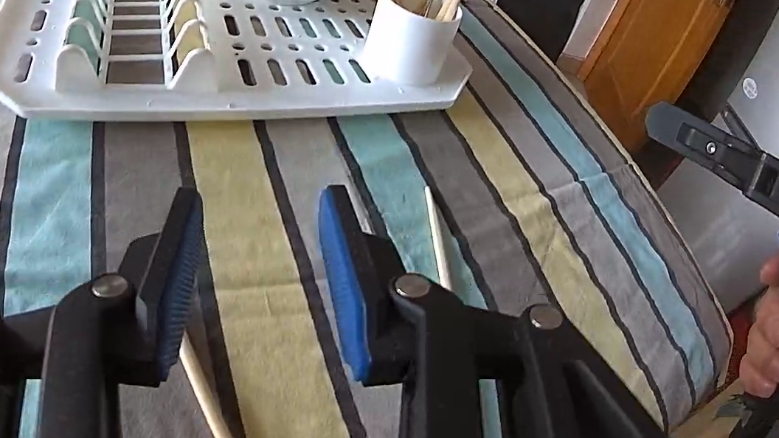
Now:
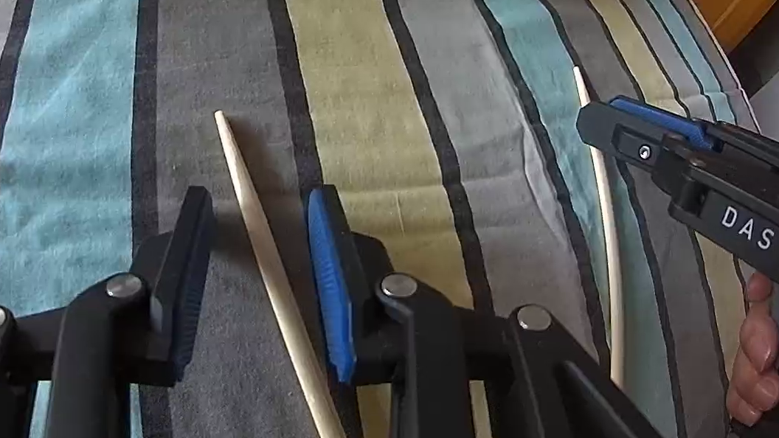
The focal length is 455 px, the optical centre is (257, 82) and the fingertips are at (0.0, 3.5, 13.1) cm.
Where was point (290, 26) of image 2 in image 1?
[194, 183]
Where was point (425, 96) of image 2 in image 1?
[290, 225]
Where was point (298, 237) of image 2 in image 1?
[199, 323]
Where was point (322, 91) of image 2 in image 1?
[214, 227]
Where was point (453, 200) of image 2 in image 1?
[308, 293]
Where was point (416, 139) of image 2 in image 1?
[280, 254]
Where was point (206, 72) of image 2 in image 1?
[137, 217]
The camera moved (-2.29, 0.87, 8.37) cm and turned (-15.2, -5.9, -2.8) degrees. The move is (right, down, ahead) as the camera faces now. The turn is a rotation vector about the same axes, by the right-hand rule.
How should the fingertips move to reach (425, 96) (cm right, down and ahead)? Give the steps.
In image 1: (290, 225)
Lens distortion: too large to triangulate
Estimated depth: about 16.3 cm
Right of the camera: about 6.3 cm
Down from the camera: about 0.5 cm
From the fingertips = (right, down, depth) - fingertips = (6.3, 0.5, 16.3) - (0.0, 3.5, 13.1) = (6.3, -3.0, 3.2) cm
If I closed now, would that point be between the fingertips? no
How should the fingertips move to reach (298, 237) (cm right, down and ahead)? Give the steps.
In image 1: (199, 323)
Lens distortion: too large to triangulate
Estimated depth: about 12.7 cm
Right of the camera: about 1.2 cm
Down from the camera: about 4.5 cm
From the fingertips = (right, down, depth) - fingertips = (1.2, 4.5, 12.7) - (0.0, 3.5, 13.1) = (1.2, 1.0, -0.4) cm
If I closed now, would that point be between the fingertips? yes
